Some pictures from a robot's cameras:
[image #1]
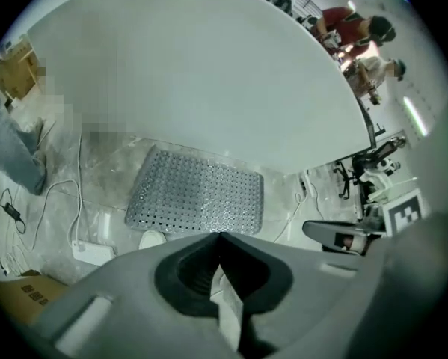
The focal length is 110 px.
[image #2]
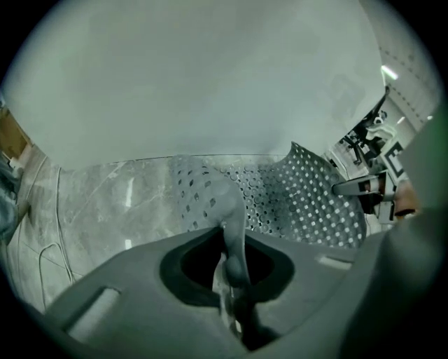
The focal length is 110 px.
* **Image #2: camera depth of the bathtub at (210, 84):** 16.3 cm.
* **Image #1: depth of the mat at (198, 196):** 50.2 cm.
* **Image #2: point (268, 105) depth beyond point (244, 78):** 6.3 cm.
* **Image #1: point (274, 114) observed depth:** 32.3 cm.
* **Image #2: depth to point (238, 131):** 28.3 cm.
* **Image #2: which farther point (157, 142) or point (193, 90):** Point (157, 142).
